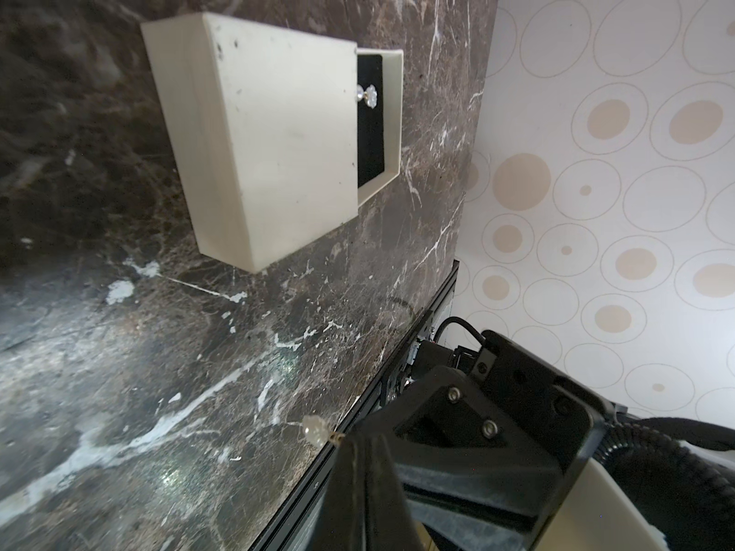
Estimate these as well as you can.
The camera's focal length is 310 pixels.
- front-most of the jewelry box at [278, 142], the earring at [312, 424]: the jewelry box
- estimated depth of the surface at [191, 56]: 93 mm
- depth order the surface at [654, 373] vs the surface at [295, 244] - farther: the surface at [654, 373]
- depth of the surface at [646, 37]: 488 mm
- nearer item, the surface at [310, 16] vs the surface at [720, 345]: the surface at [310, 16]
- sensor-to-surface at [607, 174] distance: 566 mm
